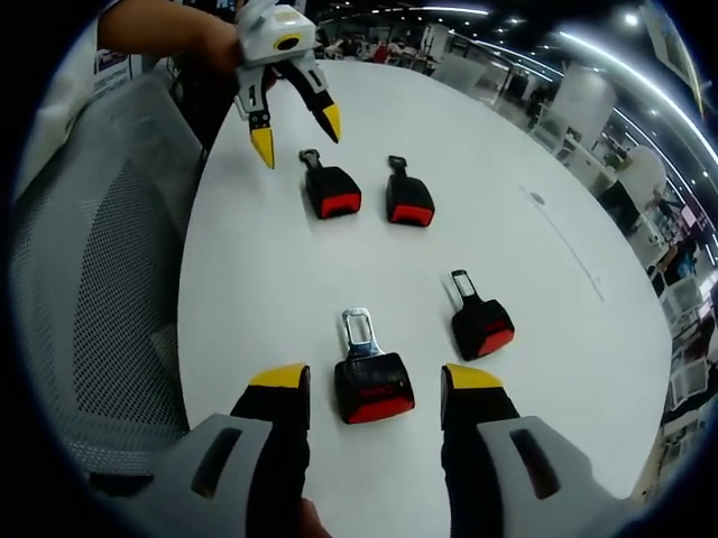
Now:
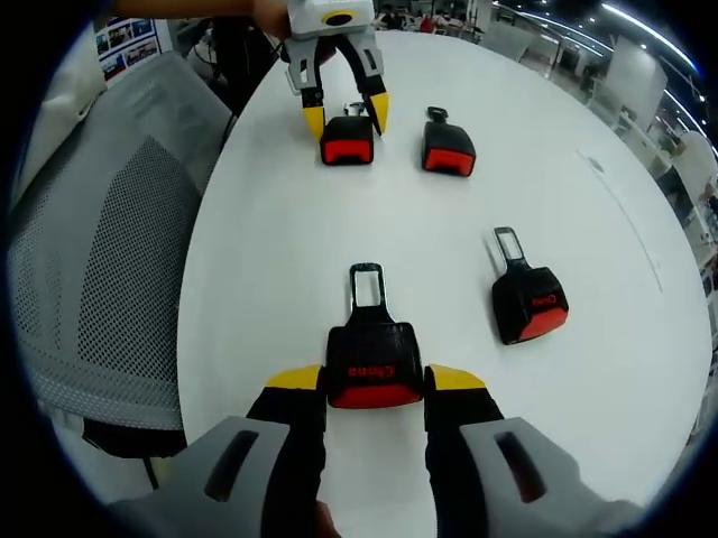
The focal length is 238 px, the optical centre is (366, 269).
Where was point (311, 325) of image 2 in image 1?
[308, 358]
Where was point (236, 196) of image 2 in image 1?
[219, 238]
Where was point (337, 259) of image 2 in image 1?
[324, 302]
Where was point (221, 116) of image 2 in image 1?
[193, 148]
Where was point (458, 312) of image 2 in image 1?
[426, 340]
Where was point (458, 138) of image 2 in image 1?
[418, 192]
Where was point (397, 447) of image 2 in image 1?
[396, 451]
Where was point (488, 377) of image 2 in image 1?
hidden
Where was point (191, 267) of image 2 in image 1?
[181, 307]
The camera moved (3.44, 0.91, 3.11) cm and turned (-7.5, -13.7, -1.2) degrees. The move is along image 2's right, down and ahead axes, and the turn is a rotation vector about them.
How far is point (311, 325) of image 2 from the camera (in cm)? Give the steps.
In image 1: (308, 358)
Lens distortion: small
With the camera's turn undone = (308, 358) rotated by (7.5, 13.7, 1.2) degrees = (366, 321)
Parallax in x = 366 − 311 = 55 px
Pixels from centre = 366 − 366 = 0 px
Depth = (focal length × move right − pixels from centre × move ahead) ÷ parallax = (238 × 3.44 − 0 × 3.11) ÷ 55 = (818.72 − 0) ÷ 55 = 818.72 ÷ 55 = 14.9 cm
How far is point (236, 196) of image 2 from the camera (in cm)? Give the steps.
In image 1: (219, 238)
Lens distortion: too large to triangulate
Depth by eye ≈ 21.3 cm
